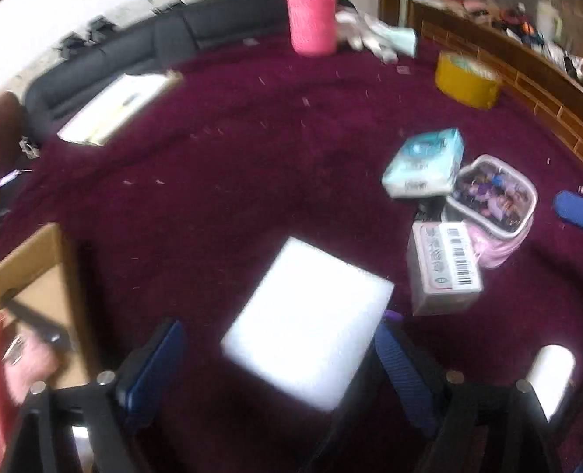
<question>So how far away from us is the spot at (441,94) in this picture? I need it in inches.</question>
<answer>approx. 12.3 inches</answer>
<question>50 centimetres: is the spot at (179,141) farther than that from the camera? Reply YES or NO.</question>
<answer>NO</answer>
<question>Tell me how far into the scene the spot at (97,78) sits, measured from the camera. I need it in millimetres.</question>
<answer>approx. 862 millimetres</answer>
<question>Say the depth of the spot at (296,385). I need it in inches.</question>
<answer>approx. 4.7 inches</answer>
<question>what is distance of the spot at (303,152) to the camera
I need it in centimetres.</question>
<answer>approx. 23.7 centimetres</answer>
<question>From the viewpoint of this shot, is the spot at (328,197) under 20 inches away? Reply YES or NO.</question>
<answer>YES</answer>
